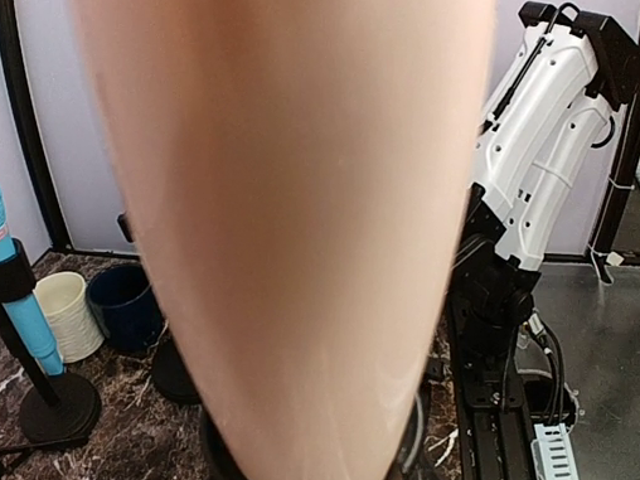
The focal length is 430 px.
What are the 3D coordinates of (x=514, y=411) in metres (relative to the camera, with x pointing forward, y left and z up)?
(0.428, -0.219, -0.192)

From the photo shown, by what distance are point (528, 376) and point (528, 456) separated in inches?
4.51

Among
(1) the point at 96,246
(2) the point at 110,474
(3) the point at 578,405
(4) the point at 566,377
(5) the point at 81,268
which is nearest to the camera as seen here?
(2) the point at 110,474

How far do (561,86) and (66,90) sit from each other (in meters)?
0.72

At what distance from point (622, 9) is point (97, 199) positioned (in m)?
0.93

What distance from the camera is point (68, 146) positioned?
68.4 centimetres

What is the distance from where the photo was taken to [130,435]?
1.347 feet

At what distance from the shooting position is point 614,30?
0.936 feet

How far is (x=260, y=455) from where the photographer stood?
63 millimetres

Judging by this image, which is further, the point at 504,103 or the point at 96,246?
the point at 96,246

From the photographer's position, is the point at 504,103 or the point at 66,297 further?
the point at 66,297

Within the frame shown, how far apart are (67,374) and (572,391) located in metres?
0.62

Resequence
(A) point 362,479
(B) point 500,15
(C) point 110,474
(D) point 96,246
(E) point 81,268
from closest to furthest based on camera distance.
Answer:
(A) point 362,479, (C) point 110,474, (B) point 500,15, (E) point 81,268, (D) point 96,246

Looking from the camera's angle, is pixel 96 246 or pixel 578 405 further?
pixel 96 246

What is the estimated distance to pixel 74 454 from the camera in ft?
1.25

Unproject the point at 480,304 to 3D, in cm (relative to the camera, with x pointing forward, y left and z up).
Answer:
(43.9, -17.2, -6.9)

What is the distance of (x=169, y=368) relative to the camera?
0.48 m

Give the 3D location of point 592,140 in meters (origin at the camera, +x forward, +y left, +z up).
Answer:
(0.361, -0.269, 0.098)

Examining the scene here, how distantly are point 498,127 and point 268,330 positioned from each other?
329 millimetres

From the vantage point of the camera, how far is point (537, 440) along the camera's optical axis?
39.0 cm

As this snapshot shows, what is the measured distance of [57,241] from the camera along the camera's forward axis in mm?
769

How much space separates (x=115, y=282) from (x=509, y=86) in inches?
20.32

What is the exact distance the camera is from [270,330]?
0.05 m
